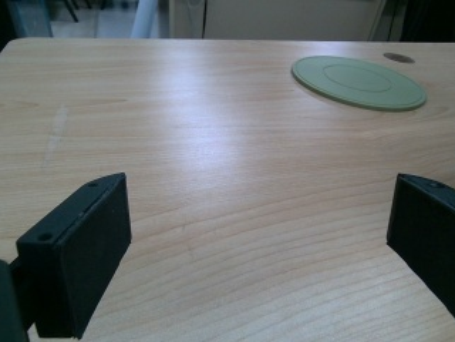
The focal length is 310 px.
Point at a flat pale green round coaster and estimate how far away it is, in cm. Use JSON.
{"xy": [359, 81], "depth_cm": 36.9}
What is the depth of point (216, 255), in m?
0.16
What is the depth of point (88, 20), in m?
2.76
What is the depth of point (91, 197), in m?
0.08
